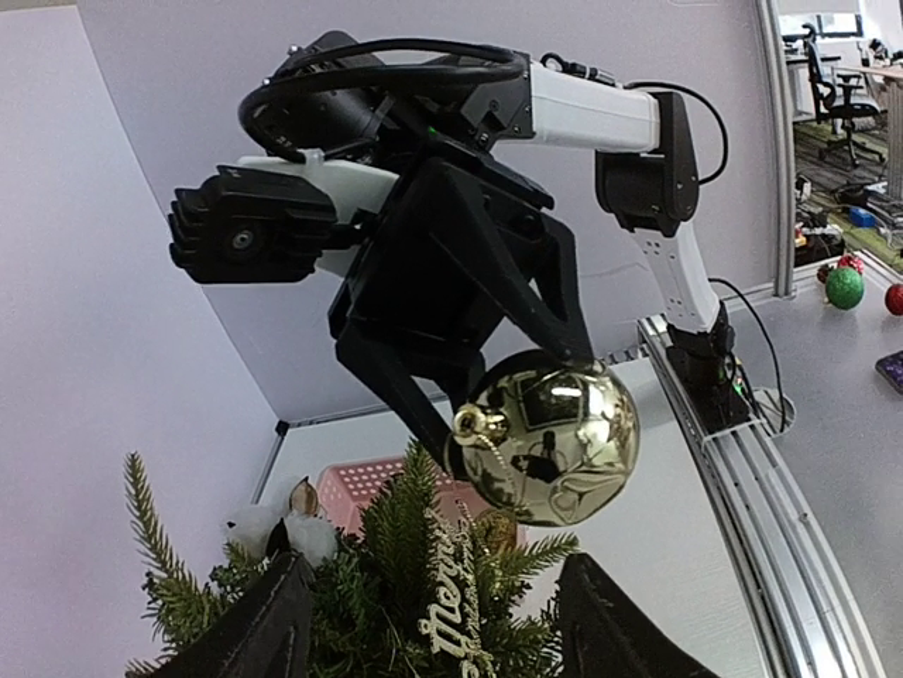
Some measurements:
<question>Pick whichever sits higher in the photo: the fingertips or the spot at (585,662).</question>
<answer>the fingertips</answer>
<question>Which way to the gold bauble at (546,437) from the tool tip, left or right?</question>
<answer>right</answer>
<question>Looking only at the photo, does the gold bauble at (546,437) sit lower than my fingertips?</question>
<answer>no</answer>
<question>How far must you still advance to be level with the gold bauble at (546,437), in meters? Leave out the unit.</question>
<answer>0.037</answer>
